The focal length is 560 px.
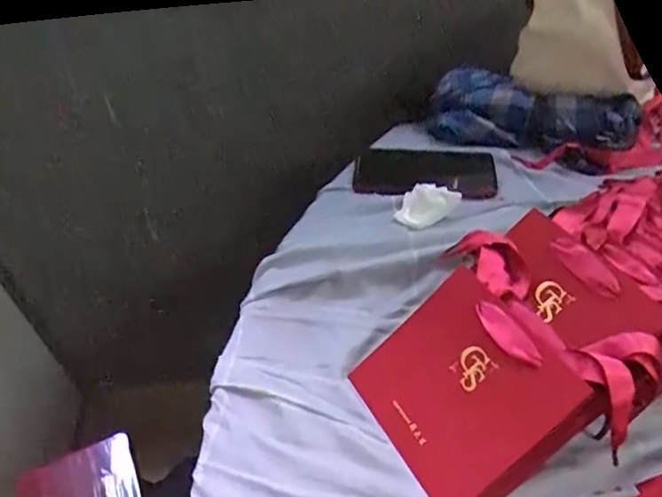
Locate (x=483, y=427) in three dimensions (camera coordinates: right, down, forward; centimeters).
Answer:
(11.2, 13.1, 41.1)

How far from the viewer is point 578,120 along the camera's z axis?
0.65 meters

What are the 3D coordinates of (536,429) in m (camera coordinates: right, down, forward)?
(0.144, 0.127, 0.393)

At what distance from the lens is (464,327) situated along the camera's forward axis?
443mm

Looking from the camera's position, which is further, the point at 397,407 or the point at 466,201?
the point at 466,201

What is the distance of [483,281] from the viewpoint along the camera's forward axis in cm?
45.5

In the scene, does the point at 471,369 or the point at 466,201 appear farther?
the point at 466,201

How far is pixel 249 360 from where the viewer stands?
0.50 meters

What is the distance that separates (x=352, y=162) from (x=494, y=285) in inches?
11.52

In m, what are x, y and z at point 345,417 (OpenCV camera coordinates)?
(0.012, 0.137, 0.454)

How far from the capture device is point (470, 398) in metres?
0.43

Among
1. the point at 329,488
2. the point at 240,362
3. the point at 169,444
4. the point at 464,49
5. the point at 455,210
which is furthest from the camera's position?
the point at 169,444

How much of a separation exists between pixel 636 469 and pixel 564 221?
19.8cm

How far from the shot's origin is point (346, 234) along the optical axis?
1.935ft

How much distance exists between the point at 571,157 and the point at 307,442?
0.45 metres

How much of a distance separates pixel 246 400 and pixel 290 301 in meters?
0.11

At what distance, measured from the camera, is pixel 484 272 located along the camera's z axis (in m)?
0.46

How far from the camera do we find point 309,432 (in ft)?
1.47

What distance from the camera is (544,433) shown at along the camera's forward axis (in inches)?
15.38

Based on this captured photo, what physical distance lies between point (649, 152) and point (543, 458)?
430 mm

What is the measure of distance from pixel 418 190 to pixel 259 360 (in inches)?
9.88

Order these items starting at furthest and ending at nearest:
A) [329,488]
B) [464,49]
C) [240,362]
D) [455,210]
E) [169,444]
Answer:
[169,444] > [464,49] > [455,210] > [240,362] > [329,488]
